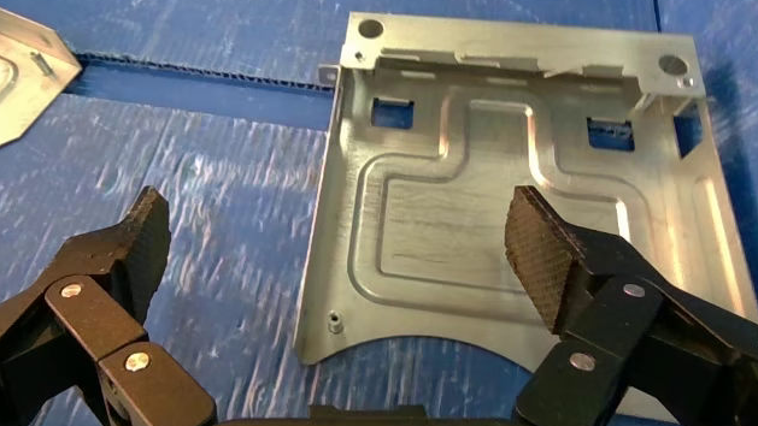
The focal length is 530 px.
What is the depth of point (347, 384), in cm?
14.3
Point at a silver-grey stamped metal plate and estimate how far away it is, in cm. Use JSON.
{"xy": [512, 93], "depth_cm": 17.9}
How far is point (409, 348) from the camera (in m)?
0.15
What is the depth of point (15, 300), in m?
0.10
